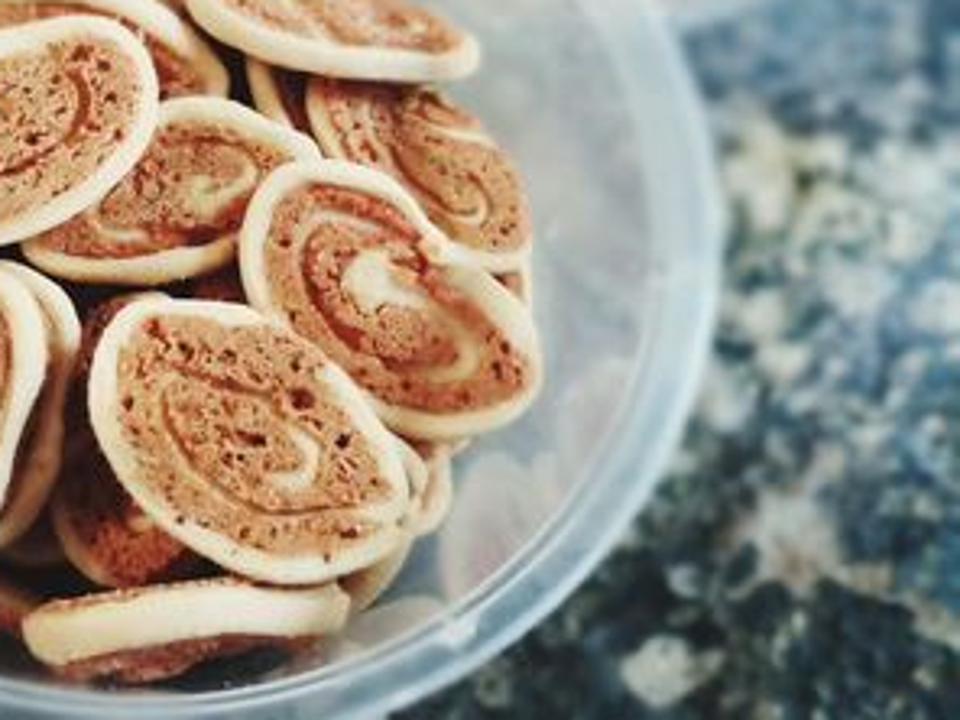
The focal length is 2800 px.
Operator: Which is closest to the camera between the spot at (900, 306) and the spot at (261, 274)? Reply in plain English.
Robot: the spot at (261, 274)
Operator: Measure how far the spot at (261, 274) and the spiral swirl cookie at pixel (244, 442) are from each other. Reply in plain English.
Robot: Just about 24 mm.
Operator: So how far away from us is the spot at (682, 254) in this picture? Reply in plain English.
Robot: Maybe 385 mm.
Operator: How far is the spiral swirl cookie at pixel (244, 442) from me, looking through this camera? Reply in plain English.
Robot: Depth: 367 mm.
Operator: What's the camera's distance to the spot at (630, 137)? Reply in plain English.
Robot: 399 mm, roughly.
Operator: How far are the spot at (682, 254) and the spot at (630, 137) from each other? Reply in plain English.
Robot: It comes to 23 mm.
